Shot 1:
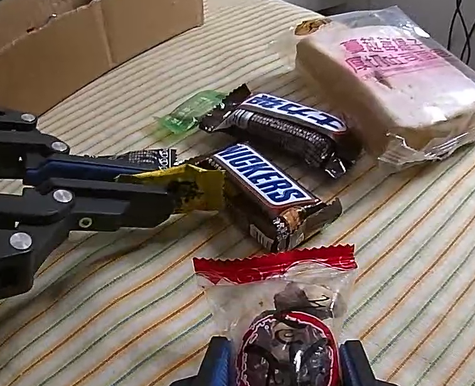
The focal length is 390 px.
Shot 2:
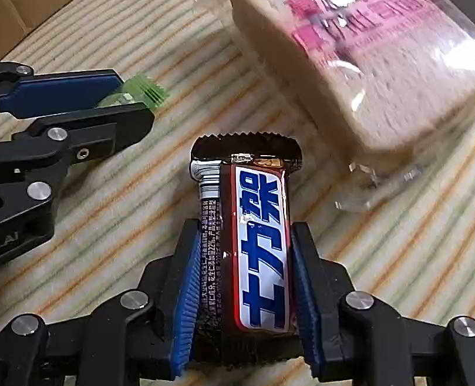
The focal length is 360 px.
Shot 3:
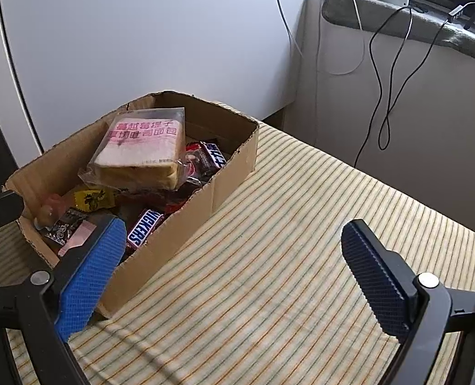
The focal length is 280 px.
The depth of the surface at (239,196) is 328 millimetres.
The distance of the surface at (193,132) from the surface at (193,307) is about 247 millimetres.
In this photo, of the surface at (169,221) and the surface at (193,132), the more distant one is the surface at (193,132).
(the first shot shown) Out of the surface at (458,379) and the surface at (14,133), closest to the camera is the surface at (458,379).
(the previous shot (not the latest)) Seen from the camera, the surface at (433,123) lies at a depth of 110 millimetres.
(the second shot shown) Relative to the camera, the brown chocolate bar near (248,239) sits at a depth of 112 millimetres.
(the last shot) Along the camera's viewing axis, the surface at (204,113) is 362 millimetres out.
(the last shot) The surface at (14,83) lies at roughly 227 millimetres from the camera.
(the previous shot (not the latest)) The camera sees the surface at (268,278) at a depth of 108 millimetres.
